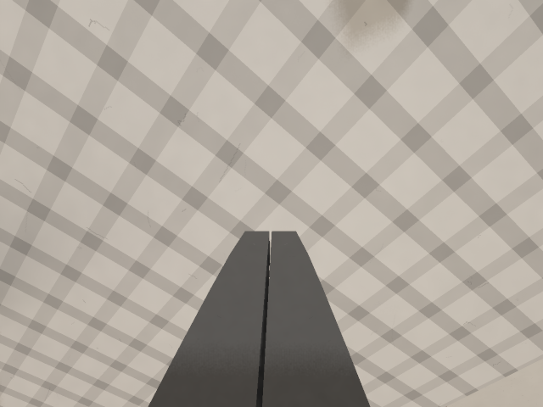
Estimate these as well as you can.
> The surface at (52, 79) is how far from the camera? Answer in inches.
The distance between the lens and the surface at (52, 79) is 6.6 inches.
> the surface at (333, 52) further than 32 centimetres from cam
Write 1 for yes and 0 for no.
0
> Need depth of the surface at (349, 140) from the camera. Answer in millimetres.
The distance between the lens and the surface at (349, 140) is 176 millimetres.
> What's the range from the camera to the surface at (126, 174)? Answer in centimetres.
Along the camera's viewing axis, the surface at (126, 174) is 19.2 centimetres out.
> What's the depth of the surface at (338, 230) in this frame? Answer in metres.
The estimated depth of the surface at (338, 230) from the camera is 0.205 metres.
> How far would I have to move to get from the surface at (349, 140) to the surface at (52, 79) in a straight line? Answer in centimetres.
The distance of the surface at (349, 140) from the surface at (52, 79) is about 18.5 centimetres.
